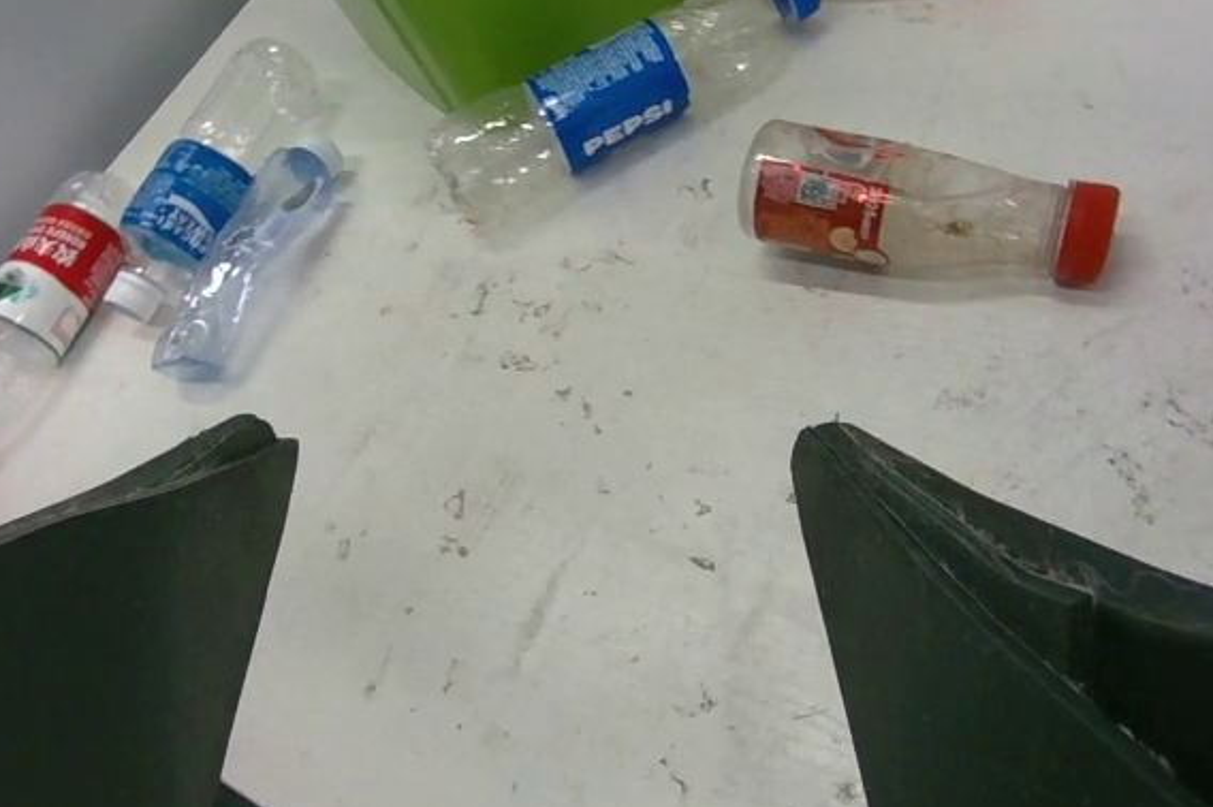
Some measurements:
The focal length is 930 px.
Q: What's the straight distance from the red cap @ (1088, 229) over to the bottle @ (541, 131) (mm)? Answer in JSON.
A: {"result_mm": 264}
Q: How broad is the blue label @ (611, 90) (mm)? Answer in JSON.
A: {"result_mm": 52}
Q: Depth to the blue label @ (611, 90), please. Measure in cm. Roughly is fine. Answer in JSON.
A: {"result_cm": 49}
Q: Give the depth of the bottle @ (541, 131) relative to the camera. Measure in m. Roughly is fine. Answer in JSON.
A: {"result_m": 0.50}
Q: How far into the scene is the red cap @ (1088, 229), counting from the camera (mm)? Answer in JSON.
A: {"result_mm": 355}
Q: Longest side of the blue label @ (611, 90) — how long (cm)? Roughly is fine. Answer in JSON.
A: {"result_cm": 7}
